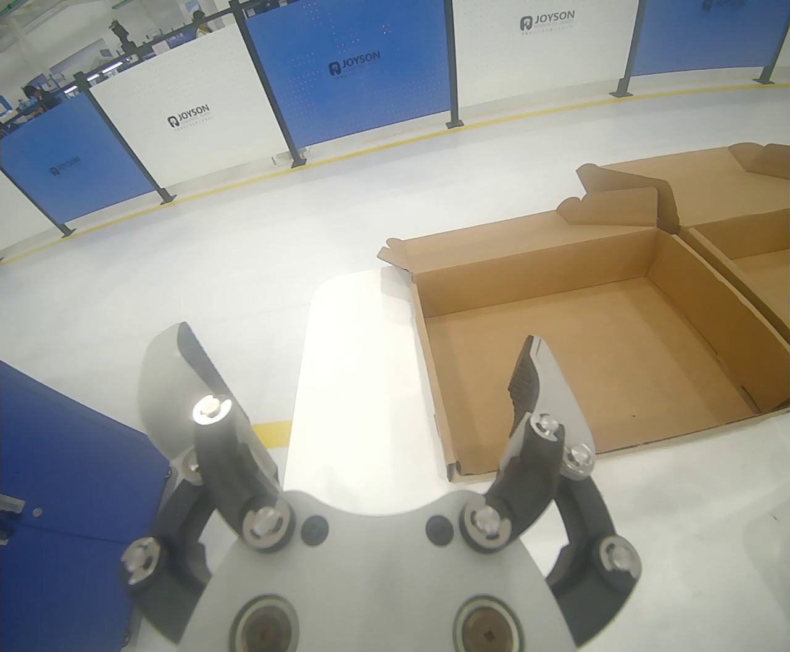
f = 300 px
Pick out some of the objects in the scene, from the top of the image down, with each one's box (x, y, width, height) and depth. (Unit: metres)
1. blue barrier panel: [247, 0, 203, 146], 2.207 m
2. white barrier panel: [453, 0, 185, 106], 2.129 m
3. white barrier panel: [92, 25, 196, 161], 2.360 m
4. open cardboard box: [379, 187, 411, 291], 0.319 m

